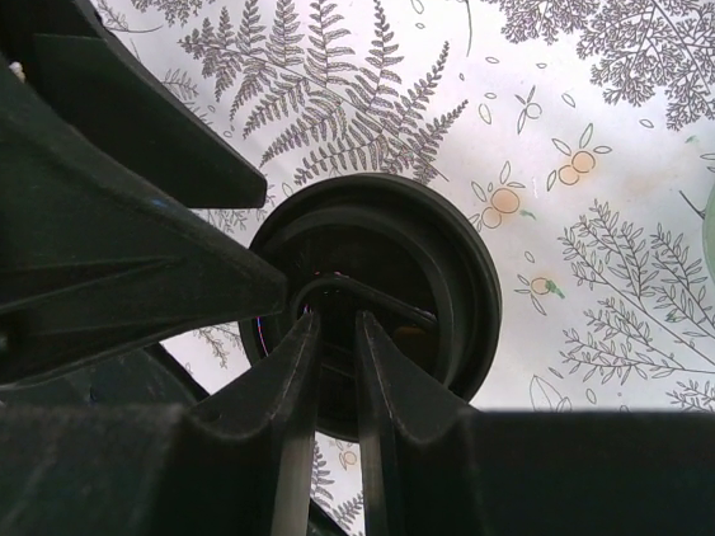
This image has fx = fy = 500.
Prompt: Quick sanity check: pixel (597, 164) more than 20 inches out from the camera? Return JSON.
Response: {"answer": false}

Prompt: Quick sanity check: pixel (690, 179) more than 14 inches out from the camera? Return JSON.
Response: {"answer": false}

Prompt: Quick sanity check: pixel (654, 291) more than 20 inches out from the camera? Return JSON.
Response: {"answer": false}

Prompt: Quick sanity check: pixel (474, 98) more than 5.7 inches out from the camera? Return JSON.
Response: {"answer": true}

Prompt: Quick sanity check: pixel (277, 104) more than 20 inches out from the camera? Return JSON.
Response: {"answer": false}

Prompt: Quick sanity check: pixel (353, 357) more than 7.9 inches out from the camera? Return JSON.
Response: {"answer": false}

